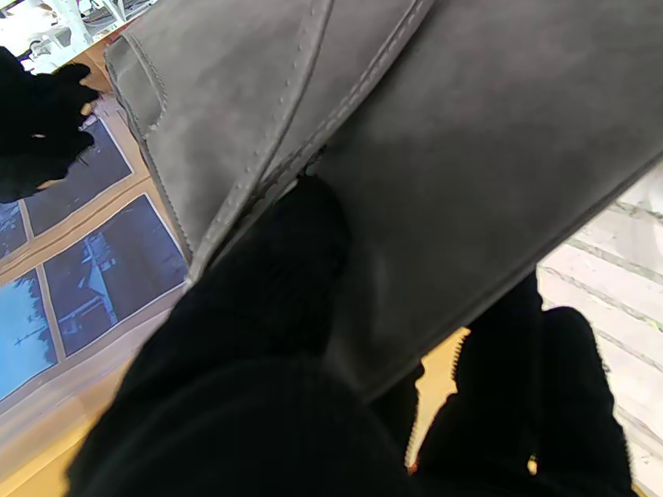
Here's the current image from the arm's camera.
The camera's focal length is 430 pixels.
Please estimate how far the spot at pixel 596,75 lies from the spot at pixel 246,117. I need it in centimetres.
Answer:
In the real scene, the spot at pixel 596,75 and the spot at pixel 246,117 are separated by 10.4 cm, point to point.
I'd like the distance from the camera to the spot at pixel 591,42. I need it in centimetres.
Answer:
In camera coordinates, the spot at pixel 591,42 has a depth of 11.2 cm.
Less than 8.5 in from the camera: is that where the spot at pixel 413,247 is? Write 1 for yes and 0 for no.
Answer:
1
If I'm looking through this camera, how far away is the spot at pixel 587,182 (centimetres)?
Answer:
The depth of the spot at pixel 587,182 is 10.0 cm.
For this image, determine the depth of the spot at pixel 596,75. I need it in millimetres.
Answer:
The estimated depth of the spot at pixel 596,75 from the camera is 109 mm.
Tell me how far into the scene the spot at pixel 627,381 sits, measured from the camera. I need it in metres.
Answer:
Measured from the camera, the spot at pixel 627,381 is 0.329 m away.
